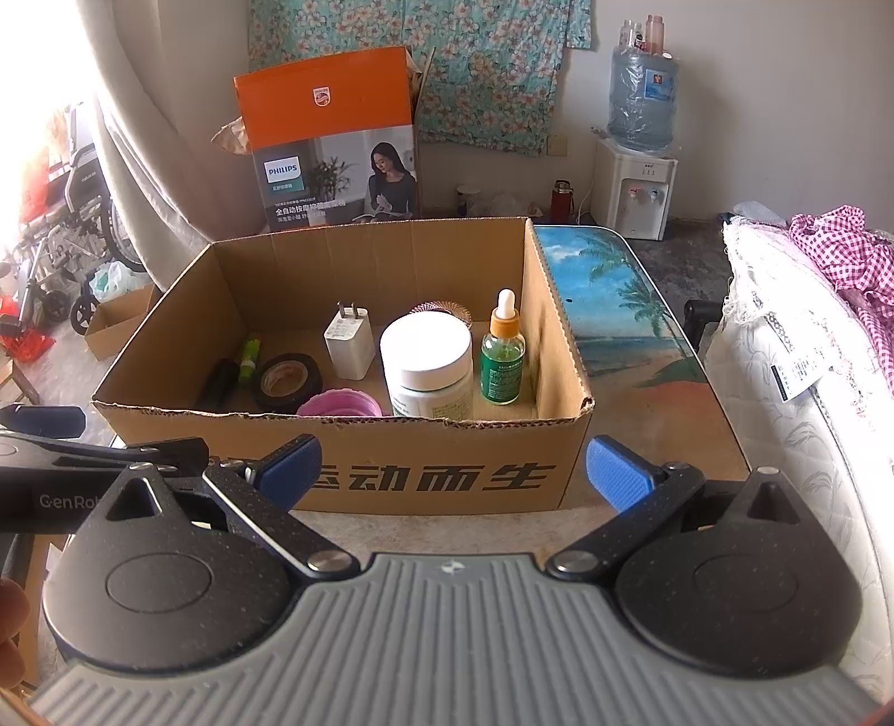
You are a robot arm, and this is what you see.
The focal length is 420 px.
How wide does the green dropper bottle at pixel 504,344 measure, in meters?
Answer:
~0.032 meters
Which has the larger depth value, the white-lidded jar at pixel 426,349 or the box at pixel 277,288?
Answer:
The box
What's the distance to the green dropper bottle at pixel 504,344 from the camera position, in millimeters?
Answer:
~297 millimeters
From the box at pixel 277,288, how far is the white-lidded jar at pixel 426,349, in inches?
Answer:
~9.3 inches
